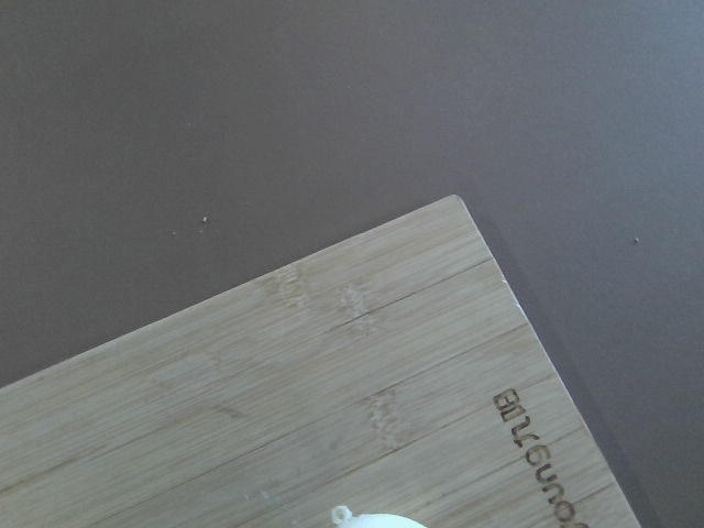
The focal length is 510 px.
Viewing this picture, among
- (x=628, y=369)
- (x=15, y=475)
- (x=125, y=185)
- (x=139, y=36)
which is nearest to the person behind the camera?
(x=15, y=475)

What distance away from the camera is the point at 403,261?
225 millimetres

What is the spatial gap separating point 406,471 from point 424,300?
6.9cm

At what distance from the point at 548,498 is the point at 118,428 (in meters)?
0.17

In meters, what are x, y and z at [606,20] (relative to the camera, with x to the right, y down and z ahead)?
(0.137, -0.133, 0.274)

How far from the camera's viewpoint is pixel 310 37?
0.27 metres

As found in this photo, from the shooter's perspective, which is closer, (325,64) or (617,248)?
(617,248)

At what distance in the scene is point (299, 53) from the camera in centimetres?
26.8

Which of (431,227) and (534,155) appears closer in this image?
(431,227)

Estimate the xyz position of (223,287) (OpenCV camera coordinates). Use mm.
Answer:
(-59, 9, 234)

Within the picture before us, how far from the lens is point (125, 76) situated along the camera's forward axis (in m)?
0.26

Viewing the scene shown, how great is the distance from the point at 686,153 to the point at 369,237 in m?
0.17

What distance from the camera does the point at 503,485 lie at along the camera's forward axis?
20.1cm

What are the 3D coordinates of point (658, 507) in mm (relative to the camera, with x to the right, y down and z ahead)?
(127, 100, 210)

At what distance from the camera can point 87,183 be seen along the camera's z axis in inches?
9.78

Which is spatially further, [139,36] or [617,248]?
[139,36]

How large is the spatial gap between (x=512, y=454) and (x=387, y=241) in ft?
0.33

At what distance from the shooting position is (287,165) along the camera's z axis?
0.824 feet

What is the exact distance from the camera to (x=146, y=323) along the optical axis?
23.0 cm

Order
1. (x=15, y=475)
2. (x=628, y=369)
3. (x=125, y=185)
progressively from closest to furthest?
(x=15, y=475) → (x=628, y=369) → (x=125, y=185)

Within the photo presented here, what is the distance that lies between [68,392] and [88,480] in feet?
0.12

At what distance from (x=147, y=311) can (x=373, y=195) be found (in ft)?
0.39

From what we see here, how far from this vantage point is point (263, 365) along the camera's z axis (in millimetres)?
214
